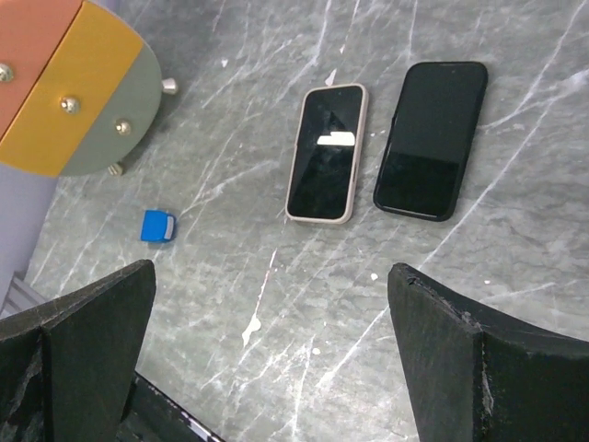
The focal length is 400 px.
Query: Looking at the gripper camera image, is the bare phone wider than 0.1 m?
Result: No.
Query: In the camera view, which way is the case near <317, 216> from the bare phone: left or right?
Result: Left.
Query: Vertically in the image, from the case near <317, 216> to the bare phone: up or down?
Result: Up.
